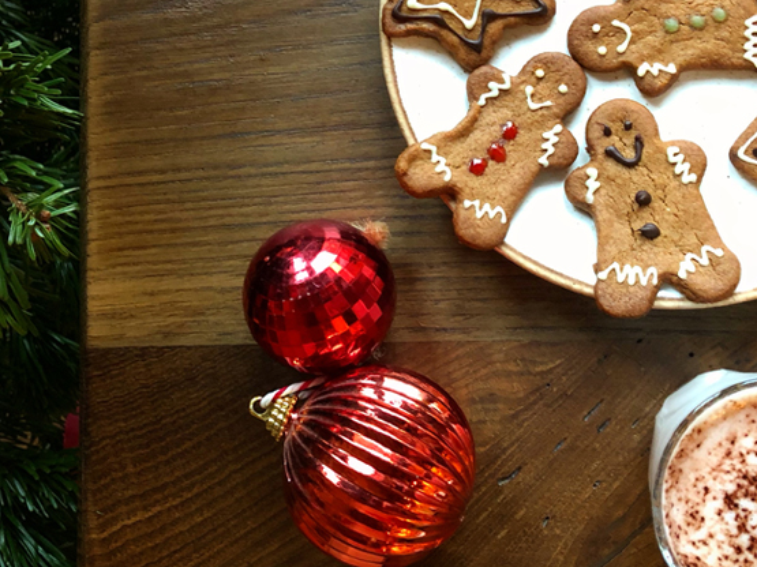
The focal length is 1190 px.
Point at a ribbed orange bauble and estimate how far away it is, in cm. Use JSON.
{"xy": [374, 464], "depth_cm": 46.1}
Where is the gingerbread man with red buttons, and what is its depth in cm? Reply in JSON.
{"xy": [498, 146], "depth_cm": 50.0}
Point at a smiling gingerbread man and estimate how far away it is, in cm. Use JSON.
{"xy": [648, 214], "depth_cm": 49.7}
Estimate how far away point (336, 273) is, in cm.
46.6
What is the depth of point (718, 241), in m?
0.490
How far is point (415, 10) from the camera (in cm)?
49.9
